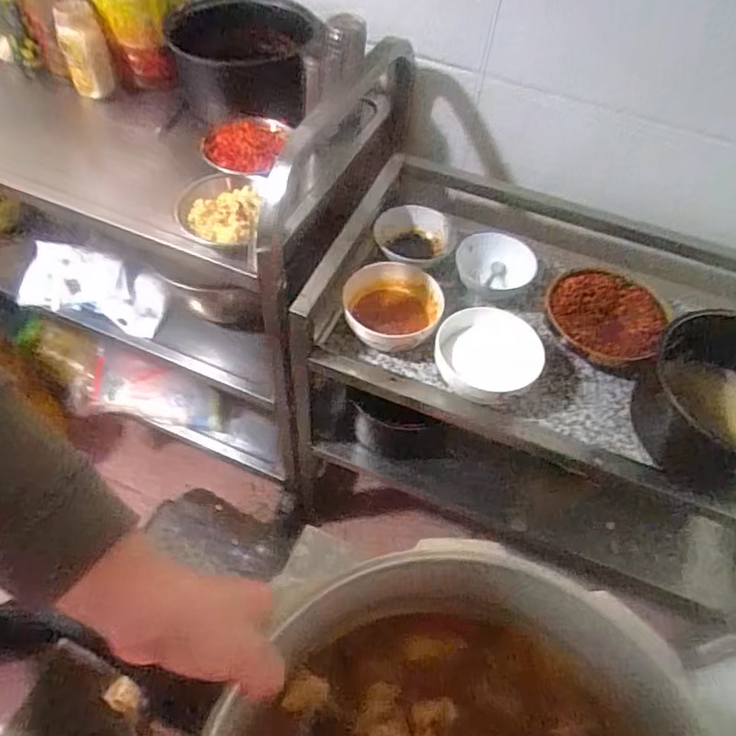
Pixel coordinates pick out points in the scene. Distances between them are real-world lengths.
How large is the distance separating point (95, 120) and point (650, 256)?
976 mm

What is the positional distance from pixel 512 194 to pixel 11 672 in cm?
131.8

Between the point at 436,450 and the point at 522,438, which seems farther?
the point at 436,450

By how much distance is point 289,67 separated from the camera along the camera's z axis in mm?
835

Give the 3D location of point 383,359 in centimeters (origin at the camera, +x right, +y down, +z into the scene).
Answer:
(2.3, -1.2, 86.7)

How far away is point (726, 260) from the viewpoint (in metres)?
0.97

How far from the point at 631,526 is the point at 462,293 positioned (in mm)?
494

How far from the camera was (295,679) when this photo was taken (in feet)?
1.56

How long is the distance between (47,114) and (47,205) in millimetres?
306

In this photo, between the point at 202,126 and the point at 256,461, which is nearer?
the point at 202,126

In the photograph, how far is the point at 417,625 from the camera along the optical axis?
51.4 centimetres

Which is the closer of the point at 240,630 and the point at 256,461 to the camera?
the point at 240,630

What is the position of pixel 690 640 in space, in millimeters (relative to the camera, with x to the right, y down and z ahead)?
(558, 471, 1014)

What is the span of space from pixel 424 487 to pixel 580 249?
507 mm

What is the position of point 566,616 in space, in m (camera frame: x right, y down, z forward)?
(0.165, 0.206, 0.487)

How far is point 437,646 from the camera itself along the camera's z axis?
1.674ft

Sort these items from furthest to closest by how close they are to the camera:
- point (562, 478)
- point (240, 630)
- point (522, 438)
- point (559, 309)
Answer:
1. point (562, 478)
2. point (559, 309)
3. point (522, 438)
4. point (240, 630)

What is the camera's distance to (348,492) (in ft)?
4.45

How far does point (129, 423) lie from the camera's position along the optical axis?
1.47 metres

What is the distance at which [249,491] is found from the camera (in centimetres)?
143.8

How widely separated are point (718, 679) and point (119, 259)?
49.29 inches

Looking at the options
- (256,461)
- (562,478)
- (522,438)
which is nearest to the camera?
(522,438)

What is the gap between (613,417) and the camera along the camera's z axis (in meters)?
0.82
